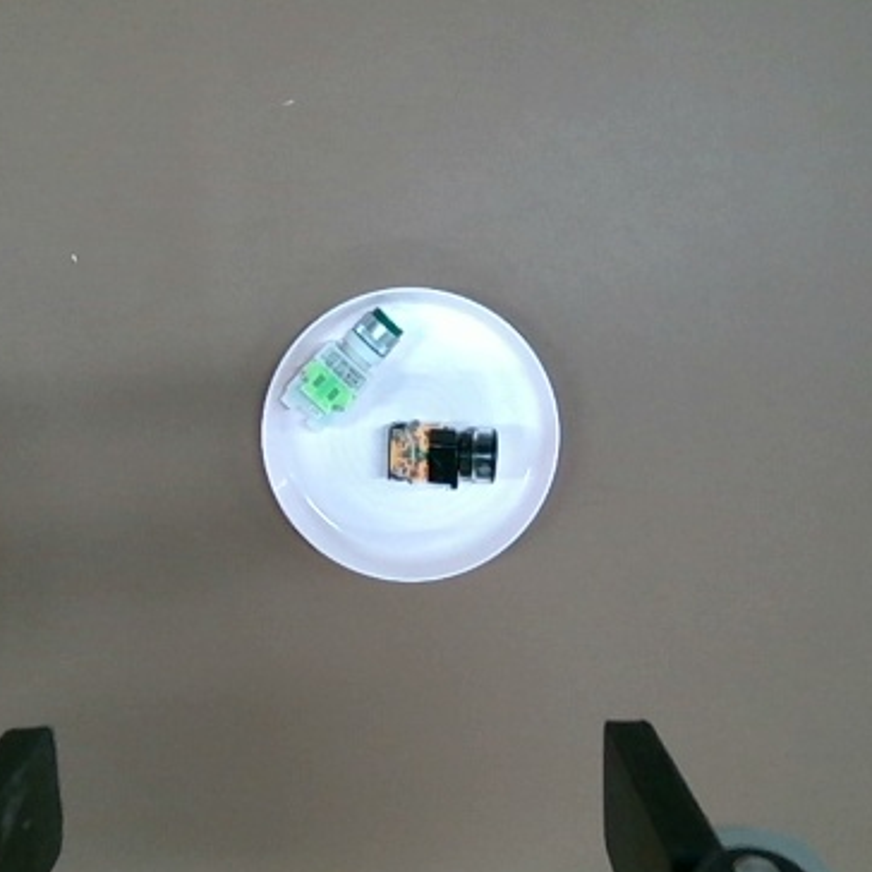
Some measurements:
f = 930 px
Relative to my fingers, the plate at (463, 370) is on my right.
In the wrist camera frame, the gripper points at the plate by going up.
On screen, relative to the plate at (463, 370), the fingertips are lower.
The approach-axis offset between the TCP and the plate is 17 in.
